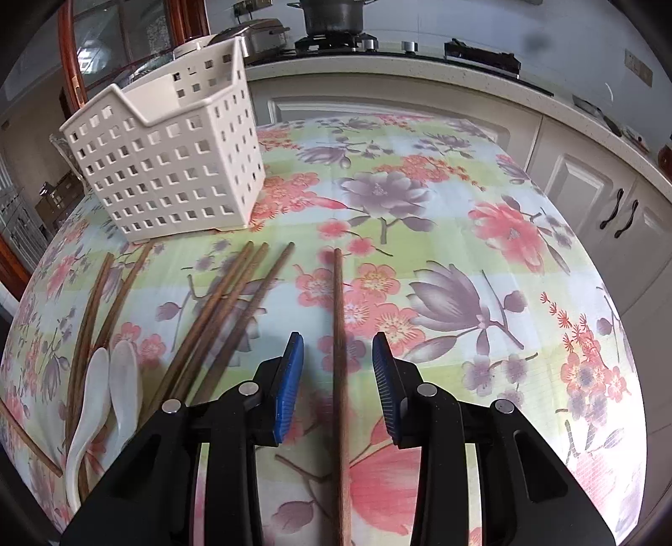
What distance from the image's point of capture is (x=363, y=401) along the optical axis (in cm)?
11.5

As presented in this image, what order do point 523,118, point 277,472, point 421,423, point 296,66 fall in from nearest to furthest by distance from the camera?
point 421,423
point 277,472
point 523,118
point 296,66

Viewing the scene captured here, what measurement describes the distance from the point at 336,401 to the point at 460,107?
56.5 centimetres

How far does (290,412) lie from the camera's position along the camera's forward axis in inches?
3.26

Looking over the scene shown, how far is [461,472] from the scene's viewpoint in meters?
0.044

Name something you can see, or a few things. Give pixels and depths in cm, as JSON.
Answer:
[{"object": "holder", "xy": [168, 168], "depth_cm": 14.3}, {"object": "single chopstick", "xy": [339, 357], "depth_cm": 13.0}]

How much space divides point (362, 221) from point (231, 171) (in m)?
0.103

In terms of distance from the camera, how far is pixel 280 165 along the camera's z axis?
0.261 m

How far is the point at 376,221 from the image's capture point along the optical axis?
0.192 m

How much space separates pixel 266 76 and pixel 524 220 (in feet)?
2.179

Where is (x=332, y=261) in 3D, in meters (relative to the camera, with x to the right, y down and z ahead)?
(-0.003, -0.011, 0.171)

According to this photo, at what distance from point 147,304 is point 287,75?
62.6cm

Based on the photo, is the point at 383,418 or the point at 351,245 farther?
the point at 351,245

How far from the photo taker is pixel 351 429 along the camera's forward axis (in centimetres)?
10.7

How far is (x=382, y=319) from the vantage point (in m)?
0.142

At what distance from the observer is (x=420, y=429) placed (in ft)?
0.221

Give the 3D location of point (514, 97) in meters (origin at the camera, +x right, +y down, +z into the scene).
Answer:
(0.333, -0.340, 0.310)

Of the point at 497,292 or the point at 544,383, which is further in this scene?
the point at 497,292
